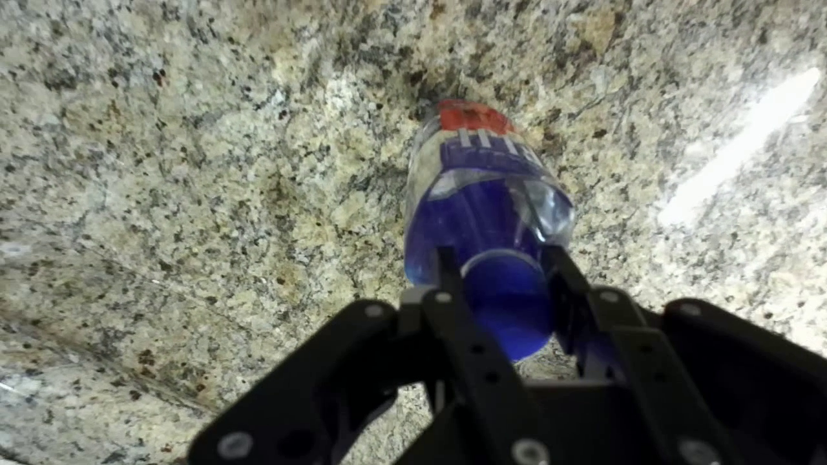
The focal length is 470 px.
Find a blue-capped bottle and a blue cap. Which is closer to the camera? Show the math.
Blue-capped bottle: pixel (489, 207), depth: about 17.3 cm
Blue cap: pixel (506, 292), depth: about 14.4 cm
Comparison: 14.4 < 17.3
Closer: blue cap
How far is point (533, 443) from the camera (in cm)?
7.0
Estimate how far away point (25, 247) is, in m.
0.316
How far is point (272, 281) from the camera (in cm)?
35.6
